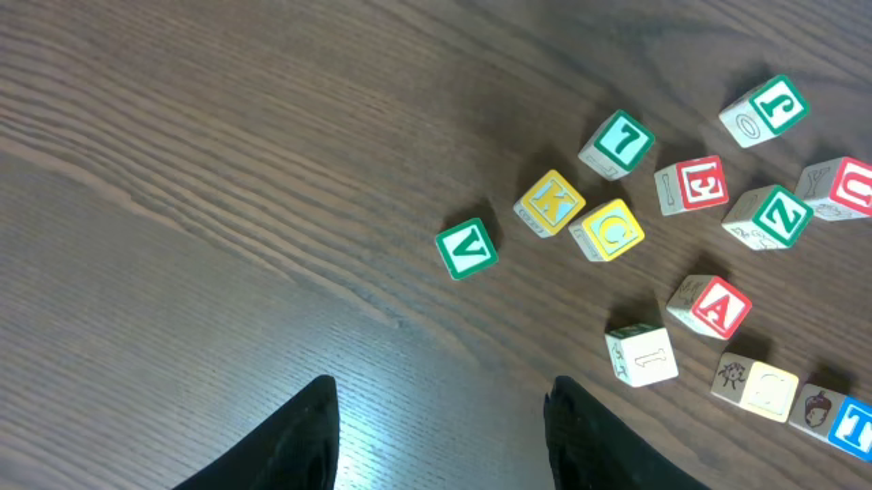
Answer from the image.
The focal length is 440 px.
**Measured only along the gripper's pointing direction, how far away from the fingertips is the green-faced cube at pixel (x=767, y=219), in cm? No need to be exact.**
18 centimetres

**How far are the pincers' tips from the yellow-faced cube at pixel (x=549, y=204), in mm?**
197 millimetres

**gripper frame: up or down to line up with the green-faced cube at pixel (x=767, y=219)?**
Down

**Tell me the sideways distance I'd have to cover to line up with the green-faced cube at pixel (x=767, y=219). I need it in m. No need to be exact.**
Right by 0.20 metres

